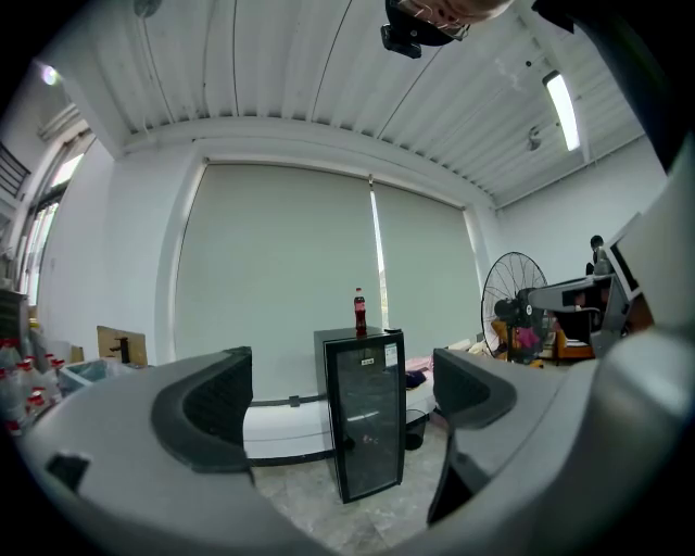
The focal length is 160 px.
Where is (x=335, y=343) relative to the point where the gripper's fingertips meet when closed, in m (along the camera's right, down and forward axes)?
(-0.067, 0.229, 0.524)

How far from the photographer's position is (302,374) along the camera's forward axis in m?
1.096

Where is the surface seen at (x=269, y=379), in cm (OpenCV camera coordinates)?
(-58.3, 77.1, 100.7)

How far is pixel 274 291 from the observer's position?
115.1 cm

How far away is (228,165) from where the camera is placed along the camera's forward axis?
1189 millimetres

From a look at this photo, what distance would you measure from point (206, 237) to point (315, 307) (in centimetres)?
104.6

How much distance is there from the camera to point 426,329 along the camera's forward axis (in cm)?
156.3

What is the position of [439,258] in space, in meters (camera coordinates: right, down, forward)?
(1.097, -0.192, 1.843)

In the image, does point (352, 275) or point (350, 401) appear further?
point (352, 275)

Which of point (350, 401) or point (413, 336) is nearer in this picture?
point (350, 401)

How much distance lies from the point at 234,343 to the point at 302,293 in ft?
2.066

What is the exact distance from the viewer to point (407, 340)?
4.791 feet

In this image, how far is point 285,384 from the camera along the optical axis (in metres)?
1.034

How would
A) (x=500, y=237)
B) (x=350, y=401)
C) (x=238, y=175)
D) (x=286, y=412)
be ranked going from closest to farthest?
(x=350, y=401) → (x=286, y=412) → (x=238, y=175) → (x=500, y=237)

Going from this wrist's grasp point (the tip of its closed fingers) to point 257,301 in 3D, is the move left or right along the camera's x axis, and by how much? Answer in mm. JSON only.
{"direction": "left", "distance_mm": 677}

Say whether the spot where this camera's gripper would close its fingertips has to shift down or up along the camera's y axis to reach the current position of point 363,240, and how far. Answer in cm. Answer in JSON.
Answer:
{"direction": "up", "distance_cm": 37.6}

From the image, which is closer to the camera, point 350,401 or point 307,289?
point 350,401

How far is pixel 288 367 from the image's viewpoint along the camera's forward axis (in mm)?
1071

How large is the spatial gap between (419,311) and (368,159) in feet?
5.611

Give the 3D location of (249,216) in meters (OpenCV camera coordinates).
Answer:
(-0.828, -0.481, 1.185)

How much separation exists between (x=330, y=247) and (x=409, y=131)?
159.2 centimetres

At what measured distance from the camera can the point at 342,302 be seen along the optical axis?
1320 mm

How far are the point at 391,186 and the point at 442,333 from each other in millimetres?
1843

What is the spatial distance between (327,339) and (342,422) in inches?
15.08

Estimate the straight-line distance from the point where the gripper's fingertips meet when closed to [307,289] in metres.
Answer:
1.181

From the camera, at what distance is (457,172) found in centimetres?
200.0

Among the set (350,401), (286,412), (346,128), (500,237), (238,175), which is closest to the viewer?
(350,401)
